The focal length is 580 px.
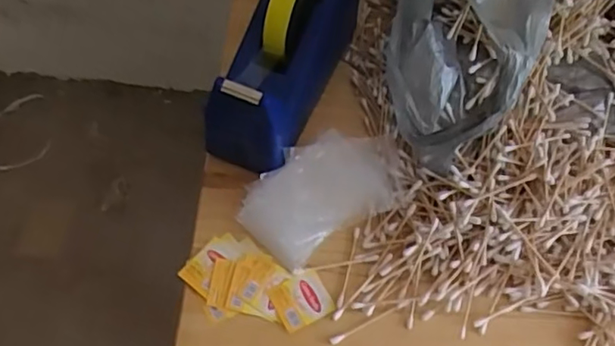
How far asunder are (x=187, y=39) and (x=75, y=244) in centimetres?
41.2

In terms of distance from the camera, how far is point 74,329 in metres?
0.92

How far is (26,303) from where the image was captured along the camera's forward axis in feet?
2.99

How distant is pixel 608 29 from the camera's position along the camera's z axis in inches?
21.35

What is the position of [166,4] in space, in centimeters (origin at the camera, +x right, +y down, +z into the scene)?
(-24.8, -29.5, 101.5)

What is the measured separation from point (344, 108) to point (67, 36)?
2.228 feet

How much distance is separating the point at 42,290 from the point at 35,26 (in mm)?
441

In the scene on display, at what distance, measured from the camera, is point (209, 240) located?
47.2cm

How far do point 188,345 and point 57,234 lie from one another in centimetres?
62.5

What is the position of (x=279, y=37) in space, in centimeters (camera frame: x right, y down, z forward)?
(-2.3, -11.1, 47.4)

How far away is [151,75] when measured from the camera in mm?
1100

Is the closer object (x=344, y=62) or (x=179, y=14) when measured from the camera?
(x=344, y=62)

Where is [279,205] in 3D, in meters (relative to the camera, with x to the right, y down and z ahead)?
(-0.022, 0.026, 0.471)

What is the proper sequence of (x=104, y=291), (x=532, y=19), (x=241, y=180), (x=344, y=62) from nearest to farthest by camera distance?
1. (x=532, y=19)
2. (x=241, y=180)
3. (x=344, y=62)
4. (x=104, y=291)

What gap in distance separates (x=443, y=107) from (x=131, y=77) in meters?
0.75

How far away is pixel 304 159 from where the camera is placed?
0.47 meters

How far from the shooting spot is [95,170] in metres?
1.01

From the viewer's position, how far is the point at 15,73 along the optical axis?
1062mm

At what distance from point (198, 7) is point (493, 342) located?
2.630 ft

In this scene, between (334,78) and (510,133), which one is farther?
(334,78)

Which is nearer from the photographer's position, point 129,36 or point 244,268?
point 244,268

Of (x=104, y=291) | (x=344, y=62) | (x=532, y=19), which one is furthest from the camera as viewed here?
(x=104, y=291)

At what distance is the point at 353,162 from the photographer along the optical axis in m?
0.48
